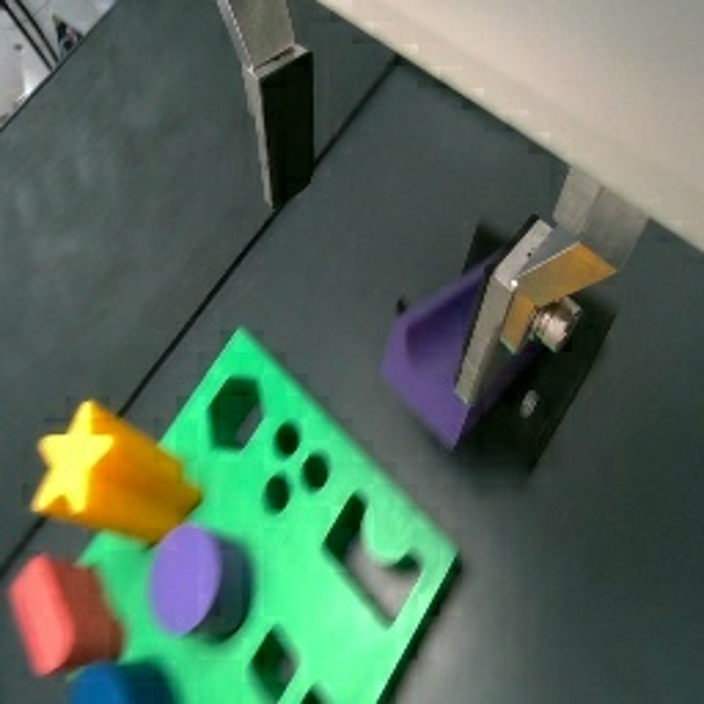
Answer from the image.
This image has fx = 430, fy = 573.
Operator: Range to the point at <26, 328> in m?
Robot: I'd estimate 0.409m.
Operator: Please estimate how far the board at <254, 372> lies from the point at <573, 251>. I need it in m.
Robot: Around 0.299m.
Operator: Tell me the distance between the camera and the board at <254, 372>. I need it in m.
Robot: 0.363m.
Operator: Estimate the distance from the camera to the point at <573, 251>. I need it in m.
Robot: 0.092m or so.
